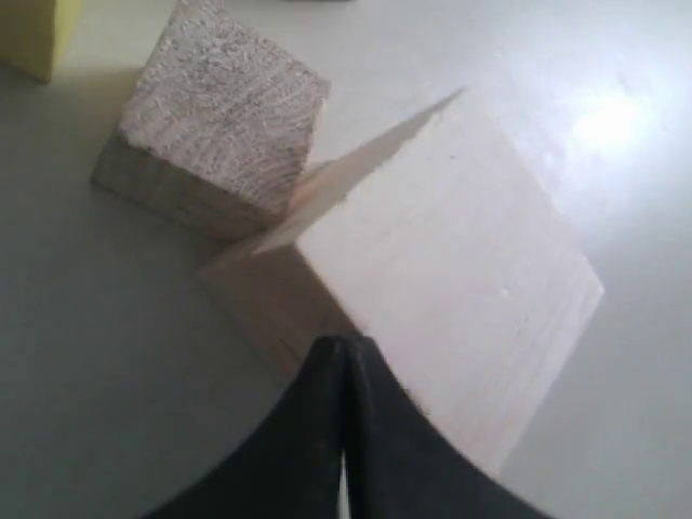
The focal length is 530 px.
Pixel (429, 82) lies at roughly 25.2 centimeters from the camera.
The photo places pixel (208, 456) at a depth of 17.5 centimeters.
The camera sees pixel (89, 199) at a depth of 16.8 centimeters.
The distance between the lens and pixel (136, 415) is 16.6 centimeters.
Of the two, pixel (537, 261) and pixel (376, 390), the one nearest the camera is pixel (376, 390).
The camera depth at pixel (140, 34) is 18.5 centimeters.
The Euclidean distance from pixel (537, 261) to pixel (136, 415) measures 13.0 centimeters.
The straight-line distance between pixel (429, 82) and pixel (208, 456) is 18.5 centimeters.
